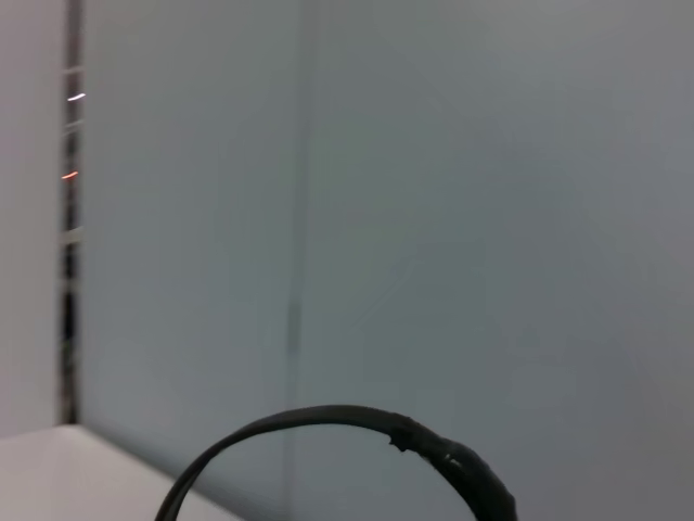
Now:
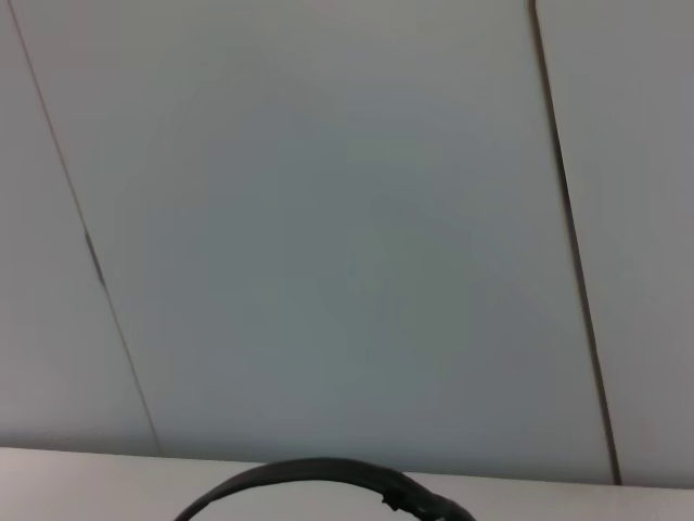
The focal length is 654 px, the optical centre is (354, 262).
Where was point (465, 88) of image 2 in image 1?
out of view
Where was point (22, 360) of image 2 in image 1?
[202, 384]
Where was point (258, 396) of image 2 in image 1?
out of view
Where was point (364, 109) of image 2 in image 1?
[669, 289]
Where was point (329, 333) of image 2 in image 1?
[530, 504]
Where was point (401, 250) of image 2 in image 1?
[658, 456]
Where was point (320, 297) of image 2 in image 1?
[534, 462]
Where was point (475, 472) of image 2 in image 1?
out of view
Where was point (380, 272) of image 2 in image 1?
[620, 468]
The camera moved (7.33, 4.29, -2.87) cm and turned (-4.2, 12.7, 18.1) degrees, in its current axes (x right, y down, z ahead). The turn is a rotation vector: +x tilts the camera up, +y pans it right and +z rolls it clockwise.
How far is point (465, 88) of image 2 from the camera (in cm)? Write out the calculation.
Match in image 1: out of view, so can't triangulate
Depth by eye ≈ 38.0 cm
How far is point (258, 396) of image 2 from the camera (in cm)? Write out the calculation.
Match in image 1: out of view, so can't triangulate
Depth by eye ≈ 53.7 cm
